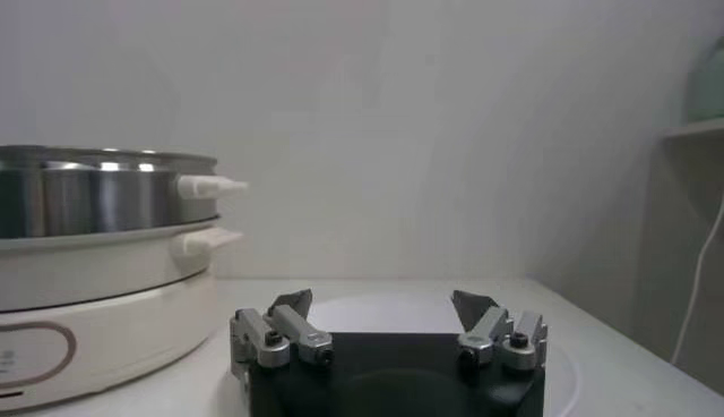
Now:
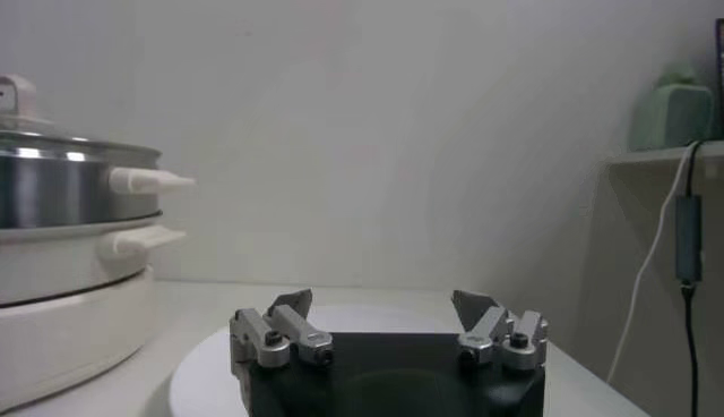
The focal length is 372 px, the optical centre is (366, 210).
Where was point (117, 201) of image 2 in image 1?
[183, 206]
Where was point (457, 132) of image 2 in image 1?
[495, 117]
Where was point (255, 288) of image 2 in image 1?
[307, 282]
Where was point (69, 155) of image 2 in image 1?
[141, 167]
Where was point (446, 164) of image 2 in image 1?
[485, 151]
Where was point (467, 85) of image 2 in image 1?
[503, 68]
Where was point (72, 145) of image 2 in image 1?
[145, 158]
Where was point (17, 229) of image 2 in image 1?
[103, 233]
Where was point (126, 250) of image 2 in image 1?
[194, 250]
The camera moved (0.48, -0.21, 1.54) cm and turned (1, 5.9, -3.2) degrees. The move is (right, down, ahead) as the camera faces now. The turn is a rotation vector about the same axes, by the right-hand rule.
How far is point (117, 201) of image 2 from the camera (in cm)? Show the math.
Same point in image 1: (183, 206)
Lens distortion: small
Without the rotation = (183, 206) rotated by (-1, -5.9, 3.2) degrees = (133, 201)
Parallax in x = 133 - 117 = 16 px
Pixels from centre = 133 - 366 = -233 px
Depth = (focal length · move right - pixels from centre · move ahead) / parallax = (372 · 0.48 - (-233) · 1.54) / 16 = (178.56 - (-358.82)) / 16 = 537.38 / 16 = 33.6 cm
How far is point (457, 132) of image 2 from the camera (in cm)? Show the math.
Same point in image 1: (495, 117)
Lens distortion: small
Without the rotation = (495, 117) rotated by (-1, -5.9, 3.2) degrees = (458, 133)
Parallax in x = 458 - 457 = 1 px, too small to triangulate
Depth ≈ 72.4 cm
